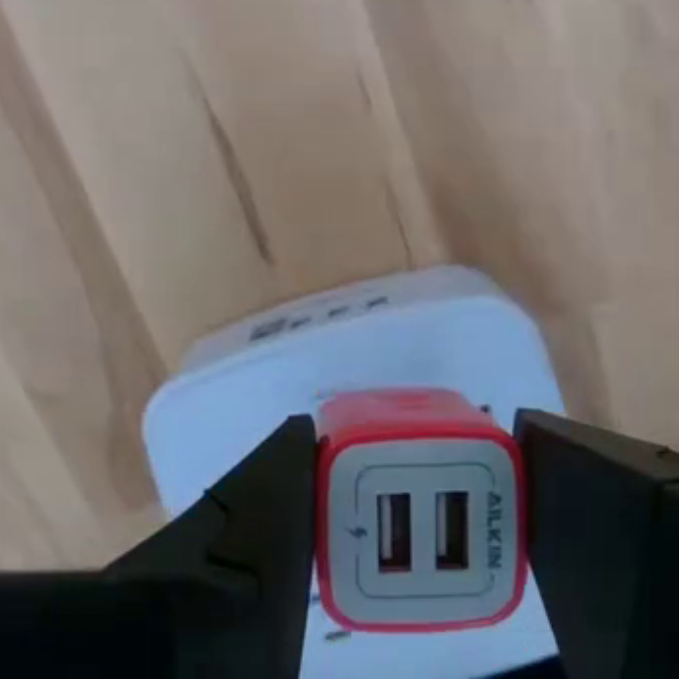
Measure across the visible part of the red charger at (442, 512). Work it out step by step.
Physical size ≈ 2.8 cm
Edge pixels: (318, 512), (522, 512)
Apparent size = 522 - 318 = 204 px
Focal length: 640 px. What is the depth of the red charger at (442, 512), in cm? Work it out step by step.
Depth = focal length × physical size / apparent size = 640 × 2.8 / 204 = 8.8 cm
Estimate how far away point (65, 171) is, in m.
0.156
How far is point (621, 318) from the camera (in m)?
0.173
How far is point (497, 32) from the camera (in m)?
0.151
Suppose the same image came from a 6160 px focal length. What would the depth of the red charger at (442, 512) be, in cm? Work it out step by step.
Depth = focal length × physical size / apparent size = 6160 × 2.8 / 204 = 84.5 cm
